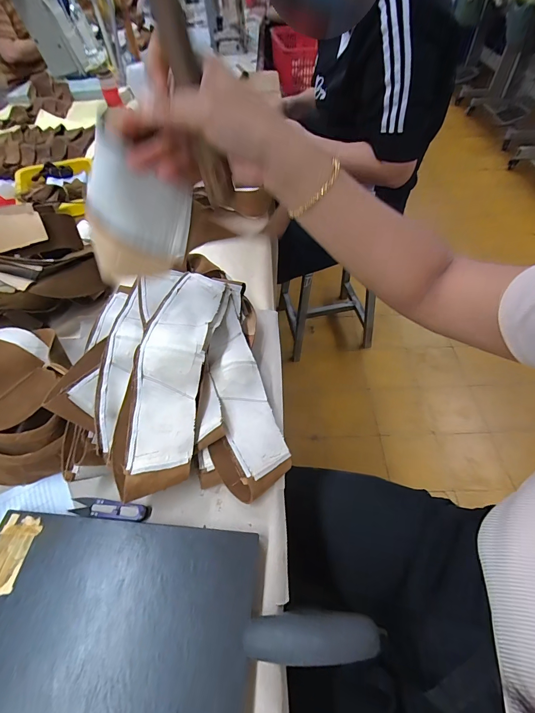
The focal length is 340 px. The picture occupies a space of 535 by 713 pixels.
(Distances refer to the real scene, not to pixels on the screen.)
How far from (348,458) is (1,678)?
1012 millimetres

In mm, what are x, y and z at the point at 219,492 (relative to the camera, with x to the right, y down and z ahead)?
(-61, 174, 429)

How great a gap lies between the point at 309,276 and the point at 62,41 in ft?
4.713

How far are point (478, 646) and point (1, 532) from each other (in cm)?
51.4

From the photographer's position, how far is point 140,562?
366mm

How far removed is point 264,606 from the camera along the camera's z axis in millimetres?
352

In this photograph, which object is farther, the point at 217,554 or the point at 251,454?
the point at 251,454

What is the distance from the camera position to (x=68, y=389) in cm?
41.3

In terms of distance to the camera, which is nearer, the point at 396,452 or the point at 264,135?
the point at 264,135

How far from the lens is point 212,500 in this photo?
0.424 metres

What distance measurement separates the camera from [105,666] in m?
0.318

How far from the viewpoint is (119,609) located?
0.343 meters

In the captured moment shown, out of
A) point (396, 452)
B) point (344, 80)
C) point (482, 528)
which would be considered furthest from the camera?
point (396, 452)

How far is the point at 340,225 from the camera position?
312mm

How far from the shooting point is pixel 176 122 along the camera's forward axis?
0.249 m

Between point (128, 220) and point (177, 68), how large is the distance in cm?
12.5

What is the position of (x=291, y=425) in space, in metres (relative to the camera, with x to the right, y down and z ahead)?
(0.089, 0.249, 1.219)

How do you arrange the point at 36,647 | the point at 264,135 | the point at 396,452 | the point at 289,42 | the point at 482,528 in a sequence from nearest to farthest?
the point at 264,135 < the point at 482,528 < the point at 36,647 < the point at 396,452 < the point at 289,42

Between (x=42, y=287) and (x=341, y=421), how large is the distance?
1.019 metres

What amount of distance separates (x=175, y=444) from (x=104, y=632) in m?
0.190

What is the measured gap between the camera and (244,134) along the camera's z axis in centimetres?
24.4

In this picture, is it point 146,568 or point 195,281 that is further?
point 195,281

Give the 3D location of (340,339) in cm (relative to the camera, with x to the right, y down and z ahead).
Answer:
(32.3, -7.6, 148.8)
